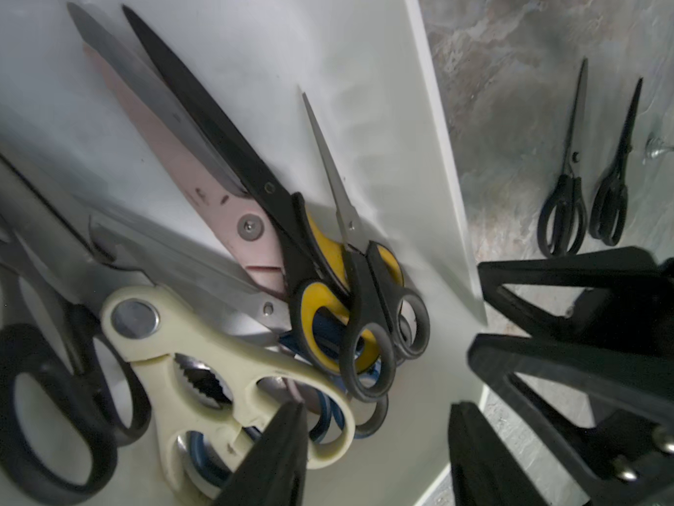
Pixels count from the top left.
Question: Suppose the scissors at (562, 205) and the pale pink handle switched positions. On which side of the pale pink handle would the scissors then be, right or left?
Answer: left

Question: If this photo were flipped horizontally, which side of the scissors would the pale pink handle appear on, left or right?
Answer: right

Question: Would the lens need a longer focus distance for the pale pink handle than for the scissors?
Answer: no

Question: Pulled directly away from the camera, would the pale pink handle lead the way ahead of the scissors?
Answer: no

